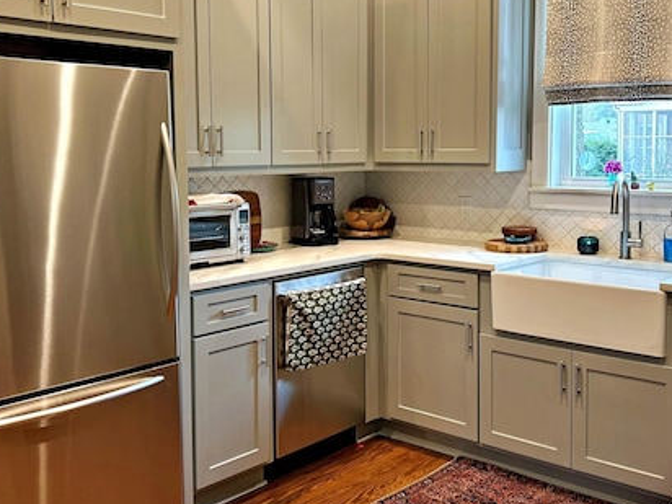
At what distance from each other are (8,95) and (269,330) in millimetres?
1387

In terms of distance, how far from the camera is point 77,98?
2.45m

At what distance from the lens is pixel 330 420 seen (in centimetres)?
356

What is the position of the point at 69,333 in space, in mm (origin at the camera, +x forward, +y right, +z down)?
(2512, -828, 251)

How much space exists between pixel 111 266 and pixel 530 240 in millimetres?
1993

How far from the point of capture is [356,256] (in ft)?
11.7

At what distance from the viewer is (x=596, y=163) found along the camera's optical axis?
3.67 meters

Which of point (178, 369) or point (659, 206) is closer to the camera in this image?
point (178, 369)

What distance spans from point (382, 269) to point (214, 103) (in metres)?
1.09

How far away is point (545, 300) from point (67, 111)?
188 cm

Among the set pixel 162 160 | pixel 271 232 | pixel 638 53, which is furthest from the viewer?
pixel 271 232

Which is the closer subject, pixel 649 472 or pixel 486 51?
pixel 649 472

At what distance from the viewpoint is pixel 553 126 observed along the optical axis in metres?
3.72

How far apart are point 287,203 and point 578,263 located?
146 cm

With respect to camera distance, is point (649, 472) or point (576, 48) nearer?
point (649, 472)

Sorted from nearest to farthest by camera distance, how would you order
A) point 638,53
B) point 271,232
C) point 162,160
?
point 162,160 < point 638,53 < point 271,232

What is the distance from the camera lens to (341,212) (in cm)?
436

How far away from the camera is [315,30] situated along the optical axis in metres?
3.69

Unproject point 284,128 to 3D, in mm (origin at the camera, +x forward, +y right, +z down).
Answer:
(3597, -235, -568)

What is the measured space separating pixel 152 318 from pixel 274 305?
630 mm

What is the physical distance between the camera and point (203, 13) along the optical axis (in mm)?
3208

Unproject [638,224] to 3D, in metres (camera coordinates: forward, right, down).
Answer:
(3.46, 1.34, -0.12)

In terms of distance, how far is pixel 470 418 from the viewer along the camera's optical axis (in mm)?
3450
